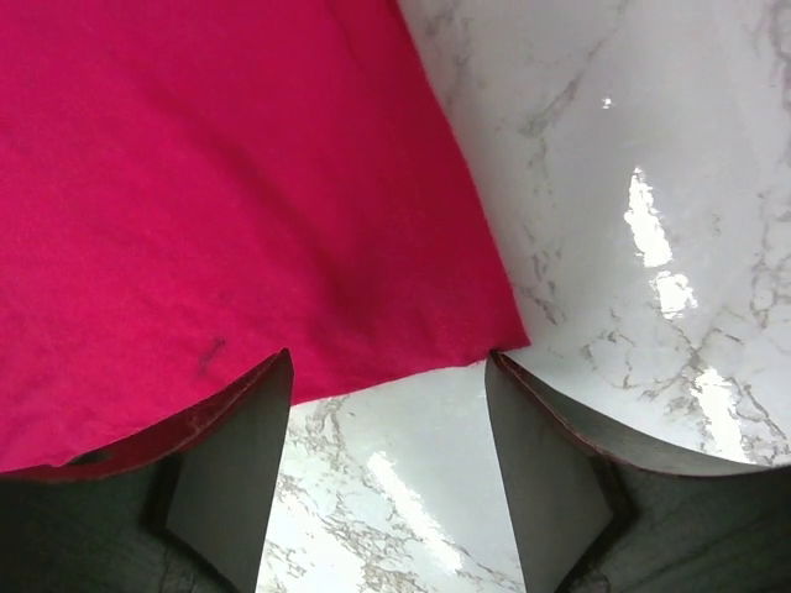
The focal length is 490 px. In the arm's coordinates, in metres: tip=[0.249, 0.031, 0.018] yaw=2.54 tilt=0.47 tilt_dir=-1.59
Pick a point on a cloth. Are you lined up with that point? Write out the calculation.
Cloth: pixel (237, 184)
Going straight down, the gripper lands at: (395, 348)
Offset right in the image ≈ -0.047 m
Offset up in the image ≈ 0.051 m
Image right, in the arm's axes = (cos(yaw), sin(yaw)) = (cos(2.54), sin(2.54)) = (-0.824, 0.566)
Image up, in the arm's axes = (-sin(yaw), cos(yaw)) = (-0.566, -0.824)
Move = offset right × image right + offset up × image up = -0.047 × (-0.824, 0.566) + 0.051 × (-0.566, -0.824) = (0.010, -0.069) m
New position = tip + move = (0.249, 0.031) + (0.010, -0.069) = (0.259, -0.038) m
Length of the move = √(0.010² + (-0.069)²) = 0.070 m
Lined up (within 0.02 m)? 0.070 ≥ 0.02, so no
